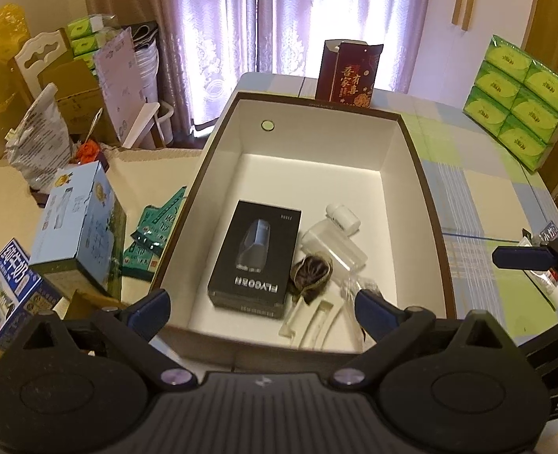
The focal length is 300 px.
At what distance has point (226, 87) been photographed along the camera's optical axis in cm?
144.6

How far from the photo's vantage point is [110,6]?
930mm

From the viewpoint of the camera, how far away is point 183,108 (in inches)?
59.52

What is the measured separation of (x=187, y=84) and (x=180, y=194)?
92.8cm

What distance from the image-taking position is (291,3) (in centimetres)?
105.1

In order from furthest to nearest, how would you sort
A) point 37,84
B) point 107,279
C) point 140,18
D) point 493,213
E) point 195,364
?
point 140,18 → point 37,84 → point 107,279 → point 493,213 → point 195,364

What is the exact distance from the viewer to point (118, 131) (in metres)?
0.985

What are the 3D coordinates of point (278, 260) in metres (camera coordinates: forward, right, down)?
(0.319, -0.001, 0.036)

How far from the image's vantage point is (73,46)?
0.849 meters

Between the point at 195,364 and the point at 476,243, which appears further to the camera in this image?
the point at 476,243

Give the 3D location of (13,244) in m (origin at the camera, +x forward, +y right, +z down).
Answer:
(0.560, -0.721, 0.053)

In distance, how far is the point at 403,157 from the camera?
1.238 feet

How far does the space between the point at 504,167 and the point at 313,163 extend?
0.488 metres

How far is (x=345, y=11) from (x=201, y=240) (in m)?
1.327

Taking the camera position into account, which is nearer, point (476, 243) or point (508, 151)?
point (476, 243)

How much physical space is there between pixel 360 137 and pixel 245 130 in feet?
0.601

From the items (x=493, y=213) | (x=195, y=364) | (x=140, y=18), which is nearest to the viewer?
(x=195, y=364)

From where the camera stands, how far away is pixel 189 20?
1.074 m

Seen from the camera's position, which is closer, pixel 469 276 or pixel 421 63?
pixel 469 276

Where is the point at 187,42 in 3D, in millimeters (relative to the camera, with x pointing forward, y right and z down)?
(1171, -431, -889)

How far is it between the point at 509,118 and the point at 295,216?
652mm

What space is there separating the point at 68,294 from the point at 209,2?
4.143 feet

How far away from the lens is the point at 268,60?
129.7 cm
